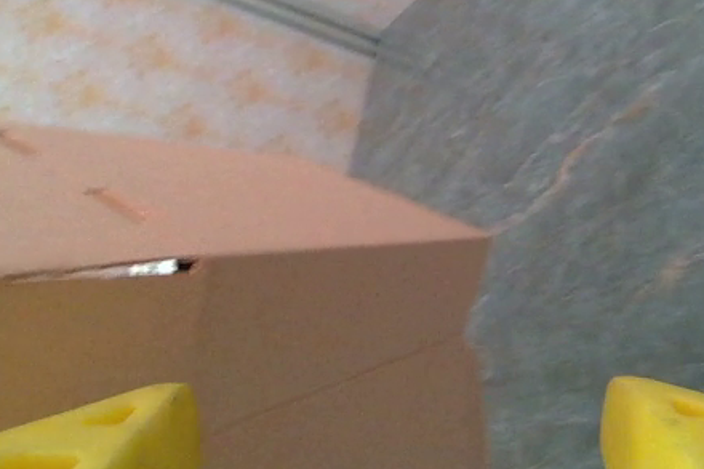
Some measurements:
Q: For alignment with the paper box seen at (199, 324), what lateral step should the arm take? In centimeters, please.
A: 3.9 centimeters left, roughly.
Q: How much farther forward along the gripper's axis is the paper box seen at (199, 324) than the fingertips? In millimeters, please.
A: That'd be 29 millimeters.
